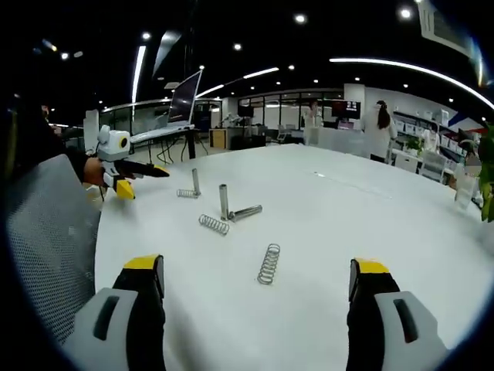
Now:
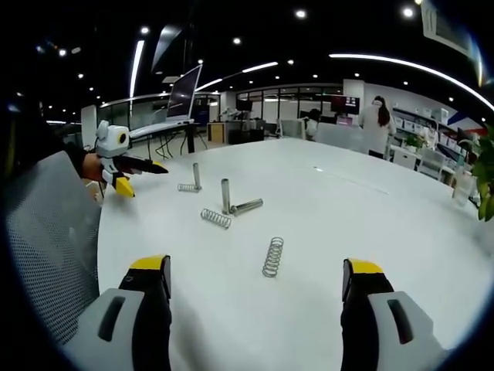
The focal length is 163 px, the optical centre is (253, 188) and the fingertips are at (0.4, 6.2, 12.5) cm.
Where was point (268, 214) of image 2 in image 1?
[266, 220]
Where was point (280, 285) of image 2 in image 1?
[277, 290]
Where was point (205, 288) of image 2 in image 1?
[201, 293]
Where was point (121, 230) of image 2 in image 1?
[120, 233]
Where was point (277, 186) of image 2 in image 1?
[277, 192]
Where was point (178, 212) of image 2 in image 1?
[177, 217]
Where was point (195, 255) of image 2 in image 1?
[192, 261]
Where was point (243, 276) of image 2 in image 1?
[239, 282]
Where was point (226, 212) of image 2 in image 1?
[224, 218]
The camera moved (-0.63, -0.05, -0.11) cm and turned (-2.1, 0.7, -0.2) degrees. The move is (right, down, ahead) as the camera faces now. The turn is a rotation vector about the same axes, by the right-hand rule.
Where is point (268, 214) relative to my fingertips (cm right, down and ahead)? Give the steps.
In image 1: (266, 220)
Lens distortion: small
With the camera's turn undone = (266, 220) rotated by (2.1, -0.7, 0.2) degrees = (264, 214)
Parallax in x = 264 − 268 = -4 px, too small to triangulate
Depth by eye ≈ 26.7 cm
Right of the camera = (x − centre x) × depth ÷ focal length = (268 − 253) × 26.7 ÷ 163 = 2.5 cm
Down from the camera = (y − centre y) × depth ÷ focal length = (214 − 188) × 26.7 ÷ 163 = 4.3 cm
From the fingertips = (right, down, depth) − fingertips = (2.5, 4.3, 26.7) − (0.4, 6.2, 12.5) = (2.1, -1.9, 14.2) cm
Between the fingers? no
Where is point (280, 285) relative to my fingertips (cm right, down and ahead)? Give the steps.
In image 1: (277, 290)
Lens distortion: too large to triangulate
Depth by eye ≈ 14.4 cm
Right of the camera ≈ 2.8 cm
Down from the camera ≈ 9.9 cm
From the fingertips = (right, down, depth) − fingertips = (2.8, 9.9, 14.4) − (0.4, 6.2, 12.5) = (2.4, 3.7, 1.9) cm
Between the fingers? no
